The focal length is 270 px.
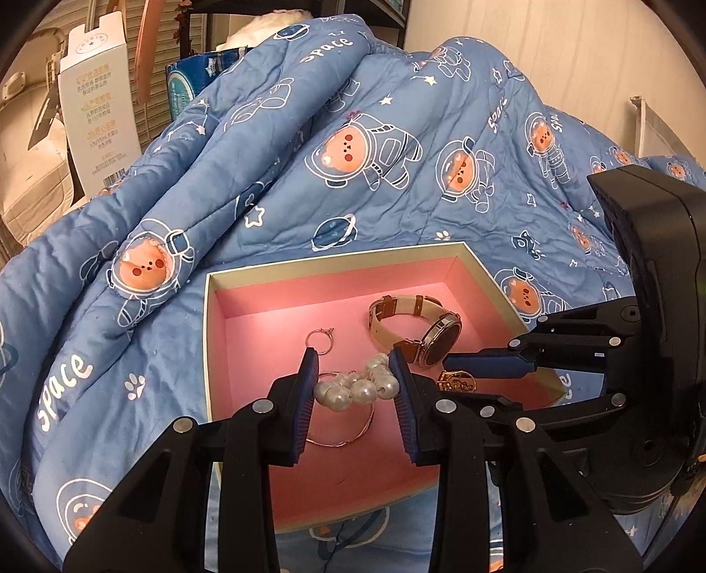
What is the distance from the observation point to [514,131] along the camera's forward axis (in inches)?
11.67

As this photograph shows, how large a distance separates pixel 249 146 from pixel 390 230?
16.3 cm

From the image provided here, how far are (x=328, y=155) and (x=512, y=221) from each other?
0.863 ft

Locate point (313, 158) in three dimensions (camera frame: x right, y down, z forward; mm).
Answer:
(-36, -115, 227)

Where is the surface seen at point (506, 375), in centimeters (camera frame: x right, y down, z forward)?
(9.0, 5.3, 13.4)

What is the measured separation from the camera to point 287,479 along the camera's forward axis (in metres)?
0.12

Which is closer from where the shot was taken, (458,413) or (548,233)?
(458,413)

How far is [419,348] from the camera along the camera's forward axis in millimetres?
164

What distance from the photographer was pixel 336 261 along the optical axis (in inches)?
7.20

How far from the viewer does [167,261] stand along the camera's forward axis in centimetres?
16.9

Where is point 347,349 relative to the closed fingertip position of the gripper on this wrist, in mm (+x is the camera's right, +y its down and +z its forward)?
(-3, 11, 56)

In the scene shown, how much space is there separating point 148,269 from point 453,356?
0.727ft

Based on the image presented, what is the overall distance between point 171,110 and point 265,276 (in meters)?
0.45

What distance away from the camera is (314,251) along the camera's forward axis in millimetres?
249

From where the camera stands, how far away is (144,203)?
169 mm

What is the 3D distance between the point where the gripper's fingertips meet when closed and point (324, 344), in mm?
60

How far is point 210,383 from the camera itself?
0.11 m

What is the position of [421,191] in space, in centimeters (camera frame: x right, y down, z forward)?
(7.6, -10.2, 27.6)

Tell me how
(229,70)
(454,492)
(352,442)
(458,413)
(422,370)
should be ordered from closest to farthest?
(454,492) → (458,413) → (352,442) → (422,370) → (229,70)

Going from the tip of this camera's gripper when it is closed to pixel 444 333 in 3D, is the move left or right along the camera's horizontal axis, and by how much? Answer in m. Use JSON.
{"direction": "right", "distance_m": 0.059}

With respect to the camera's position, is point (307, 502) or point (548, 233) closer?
point (307, 502)

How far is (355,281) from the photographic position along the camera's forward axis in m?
0.20

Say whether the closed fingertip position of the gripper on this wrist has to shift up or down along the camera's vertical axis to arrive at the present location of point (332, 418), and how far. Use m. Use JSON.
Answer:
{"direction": "down", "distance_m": 0.047}

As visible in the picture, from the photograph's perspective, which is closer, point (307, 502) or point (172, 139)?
point (307, 502)

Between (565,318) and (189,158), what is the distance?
341 mm

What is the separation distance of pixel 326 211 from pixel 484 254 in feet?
0.59

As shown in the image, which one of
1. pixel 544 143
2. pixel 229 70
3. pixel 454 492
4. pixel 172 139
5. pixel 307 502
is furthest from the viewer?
pixel 544 143
